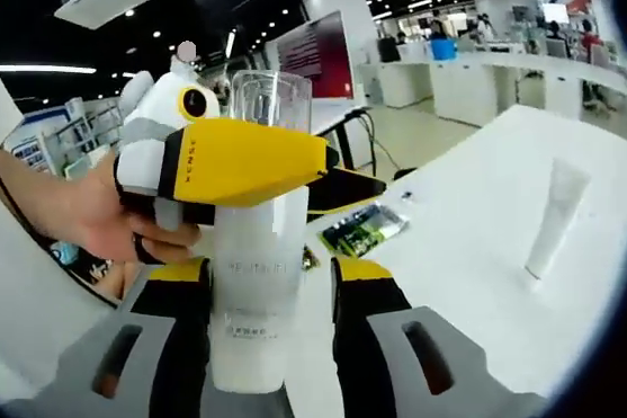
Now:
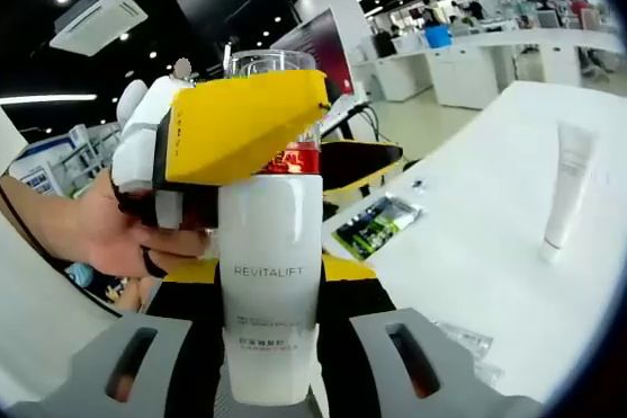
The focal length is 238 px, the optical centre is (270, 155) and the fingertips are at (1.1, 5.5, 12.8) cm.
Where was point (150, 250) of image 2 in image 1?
[143, 238]
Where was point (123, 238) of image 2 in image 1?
[116, 224]
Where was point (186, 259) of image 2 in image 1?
[176, 249]
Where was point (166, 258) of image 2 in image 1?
[157, 246]
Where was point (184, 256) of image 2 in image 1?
[174, 245]
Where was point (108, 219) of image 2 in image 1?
[104, 206]
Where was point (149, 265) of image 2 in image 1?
[140, 252]
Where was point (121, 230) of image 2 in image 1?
[115, 217]
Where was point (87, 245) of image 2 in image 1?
[79, 228]
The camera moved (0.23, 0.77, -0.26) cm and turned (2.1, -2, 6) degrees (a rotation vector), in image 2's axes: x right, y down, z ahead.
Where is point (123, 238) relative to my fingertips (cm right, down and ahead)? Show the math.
Same point in image 1: (116, 224)
Lens distortion: too large to triangulate
Estimated depth ≈ 14.6 cm
Right of the camera ≈ -11.0 cm
Down from the camera ≈ 6.2 cm
Offset = (right, down, depth) - fingertips = (-11.0, 6.2, 14.6) - (1.1, 5.5, 12.8) = (-12.1, 0.7, 1.8) cm
If I closed now, would that point be between the fingertips? no
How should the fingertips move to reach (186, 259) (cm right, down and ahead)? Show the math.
Same point in image 1: (176, 249)
Lens distortion: too large to triangulate
Estimated depth ≈ 15.1 cm
Right of the camera ≈ -6.0 cm
Down from the camera ≈ 7.4 cm
Offset = (right, down, depth) - fingertips = (-6.0, 7.4, 15.1) - (1.1, 5.5, 12.8) = (-7.1, 1.9, 2.3) cm
If I closed now, would that point be between the fingertips? no
